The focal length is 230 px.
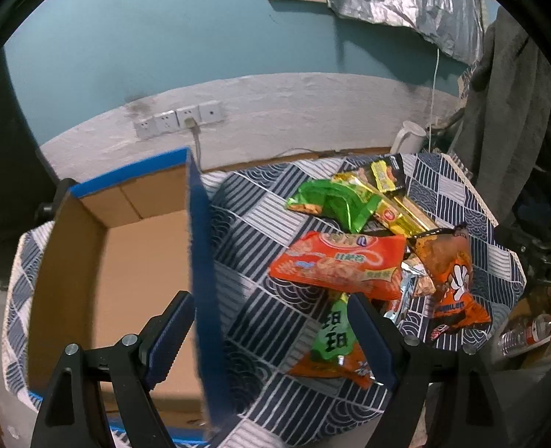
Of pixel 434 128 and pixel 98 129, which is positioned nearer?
pixel 98 129

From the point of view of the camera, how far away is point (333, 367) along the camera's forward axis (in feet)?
0.568

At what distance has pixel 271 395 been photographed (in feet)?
0.606

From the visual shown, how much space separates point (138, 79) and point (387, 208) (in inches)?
31.86

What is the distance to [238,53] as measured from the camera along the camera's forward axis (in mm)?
578

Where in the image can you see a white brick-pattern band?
[307,106]

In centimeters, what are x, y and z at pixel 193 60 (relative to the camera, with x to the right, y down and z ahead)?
(-25.9, -53.6, 55.6)

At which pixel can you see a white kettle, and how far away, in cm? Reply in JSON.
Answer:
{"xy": [409, 136], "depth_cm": 79.9}

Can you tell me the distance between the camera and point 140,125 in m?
0.675

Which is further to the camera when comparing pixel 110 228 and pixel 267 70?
pixel 267 70

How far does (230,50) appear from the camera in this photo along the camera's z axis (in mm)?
562

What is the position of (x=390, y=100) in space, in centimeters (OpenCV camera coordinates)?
(52.0, -56.1, 81.7)

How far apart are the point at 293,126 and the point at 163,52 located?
0.579 meters

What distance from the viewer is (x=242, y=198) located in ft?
1.142

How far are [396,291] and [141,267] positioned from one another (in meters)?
0.330

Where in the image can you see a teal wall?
(160, 50)

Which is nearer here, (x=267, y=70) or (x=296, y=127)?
(x=267, y=70)

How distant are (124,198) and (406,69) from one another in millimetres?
1096

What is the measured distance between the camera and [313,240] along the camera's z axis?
0.911 feet

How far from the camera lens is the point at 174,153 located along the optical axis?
25.8 centimetres
